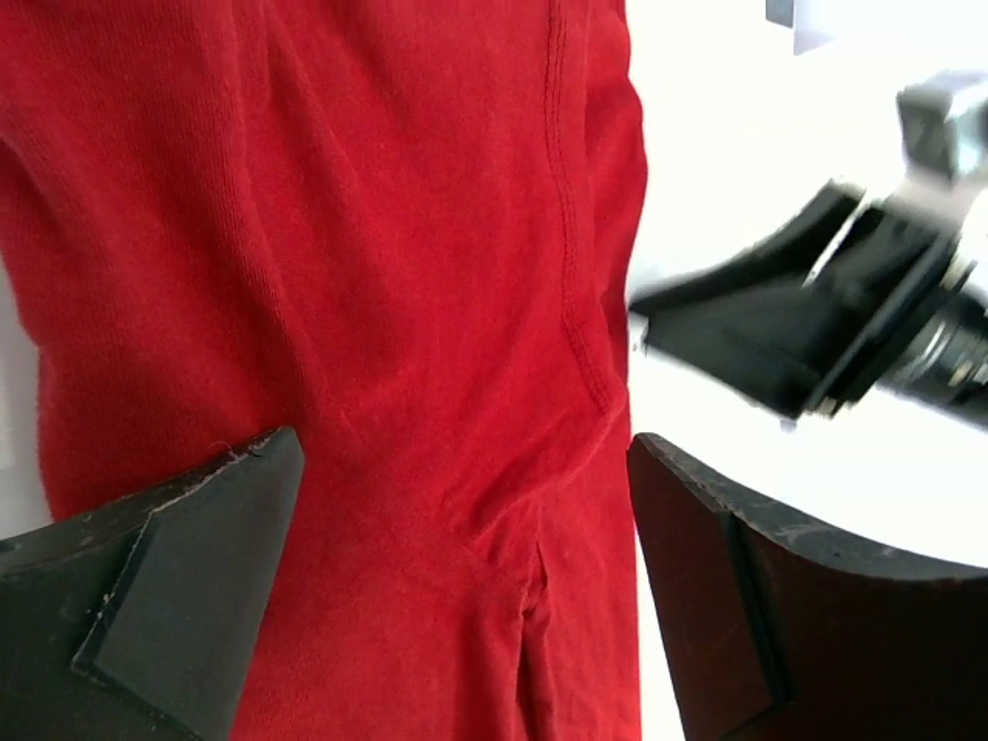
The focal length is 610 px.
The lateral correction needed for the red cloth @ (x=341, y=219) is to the left.
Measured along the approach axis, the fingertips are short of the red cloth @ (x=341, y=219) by 4 centimetres.
